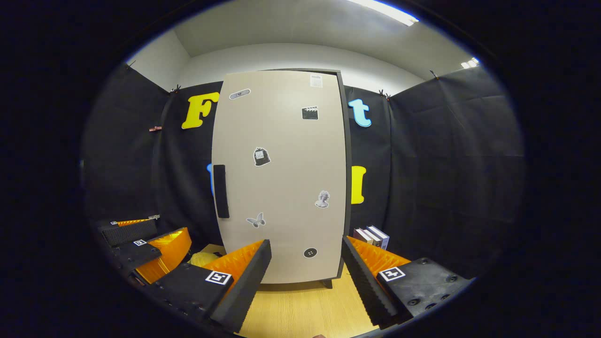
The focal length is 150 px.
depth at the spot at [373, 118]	1.031 meters
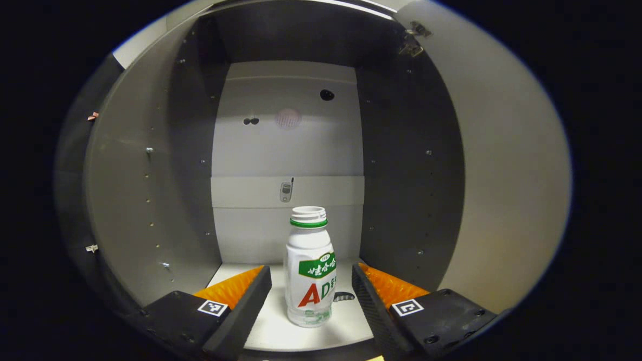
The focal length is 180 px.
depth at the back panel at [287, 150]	0.371 meters
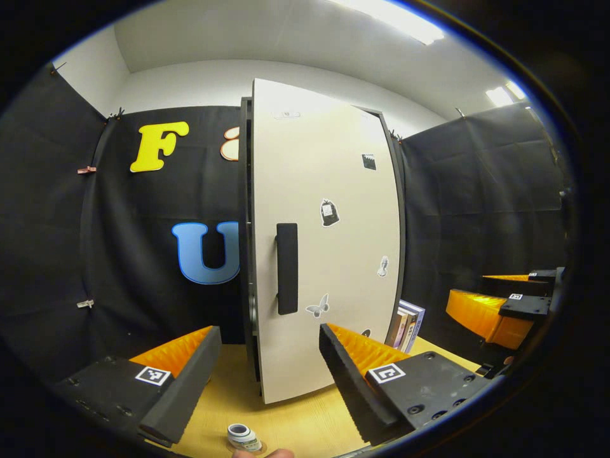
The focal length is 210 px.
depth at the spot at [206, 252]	0.762 meters
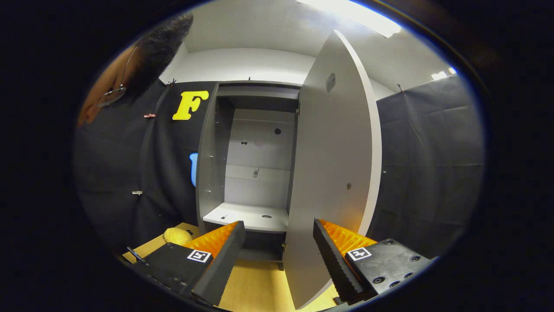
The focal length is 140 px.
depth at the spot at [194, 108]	0.838 meters
